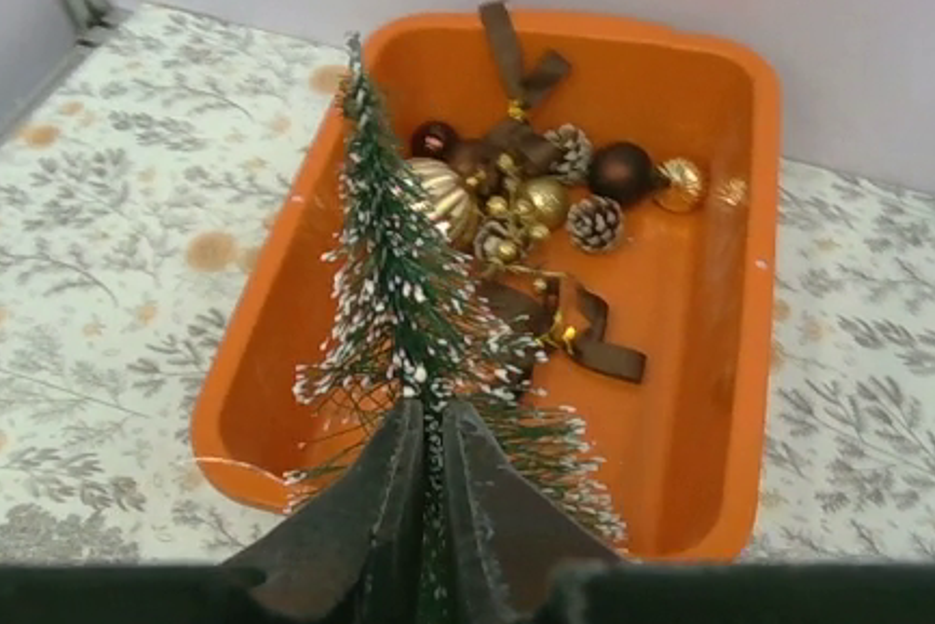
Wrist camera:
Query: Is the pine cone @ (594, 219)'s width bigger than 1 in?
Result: Yes
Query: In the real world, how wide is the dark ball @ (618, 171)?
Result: Roughly 2 in
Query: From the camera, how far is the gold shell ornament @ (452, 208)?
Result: Roughly 22 in
